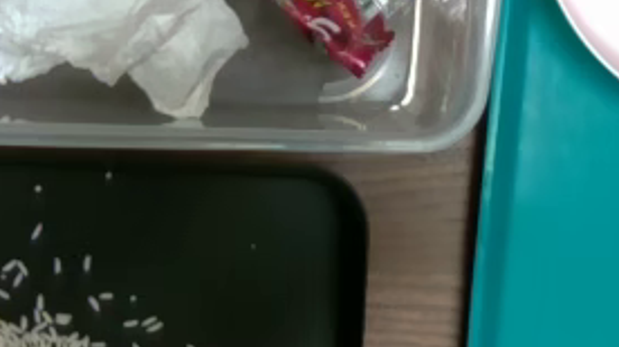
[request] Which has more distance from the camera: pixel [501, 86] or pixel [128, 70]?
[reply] pixel [501, 86]
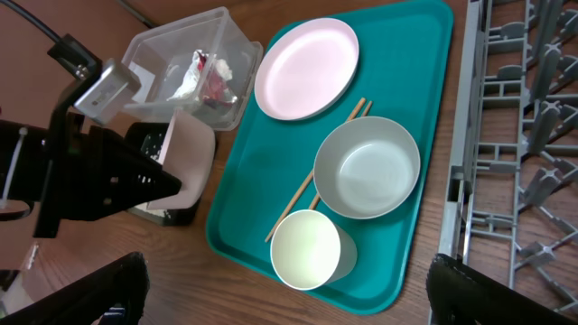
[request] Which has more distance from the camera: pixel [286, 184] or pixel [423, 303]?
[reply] pixel [286, 184]
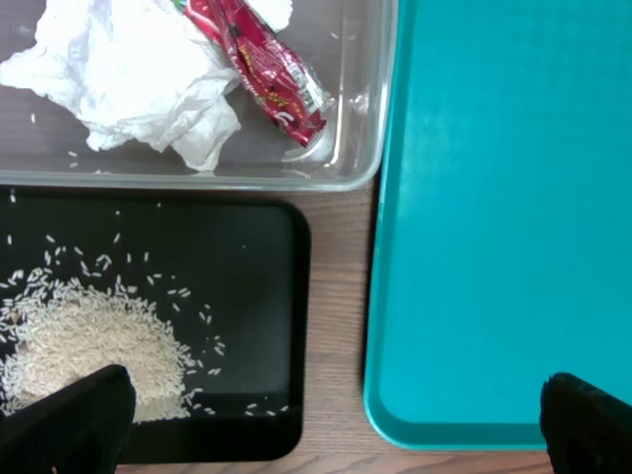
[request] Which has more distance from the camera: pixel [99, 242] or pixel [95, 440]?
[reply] pixel [99, 242]
